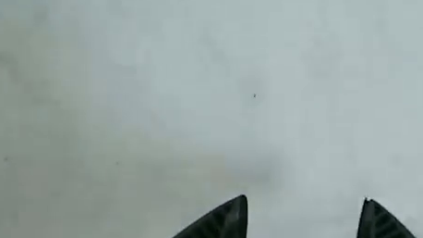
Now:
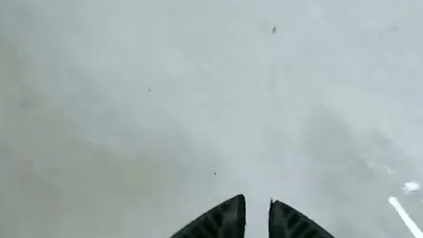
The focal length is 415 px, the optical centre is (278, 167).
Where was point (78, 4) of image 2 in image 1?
out of view
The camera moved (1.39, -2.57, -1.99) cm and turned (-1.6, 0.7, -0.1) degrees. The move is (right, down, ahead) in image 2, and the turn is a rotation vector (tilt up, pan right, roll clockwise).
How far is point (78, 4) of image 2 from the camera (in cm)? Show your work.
Match in image 1: out of view, so can't triangulate
Depth ≈ 17.4 cm
